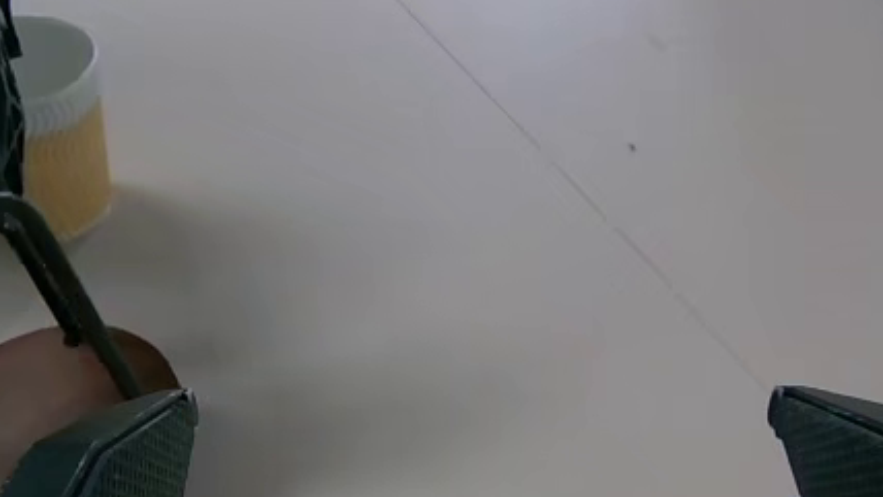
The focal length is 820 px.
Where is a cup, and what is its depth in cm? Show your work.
Position in the image: (67, 170)
Edges: (55, 19), (70, 239)
Span in pixels = √((70 − 55)² + (239 − 19)²) = 221 px
True span ≈ 10.0 cm
Depth = focal length × true span ÷ span in pixels = 820 × 10.0 ÷ 221 = 37.1 cm
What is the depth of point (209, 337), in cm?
36.0
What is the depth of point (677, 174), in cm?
47.2
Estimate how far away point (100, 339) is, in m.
0.276
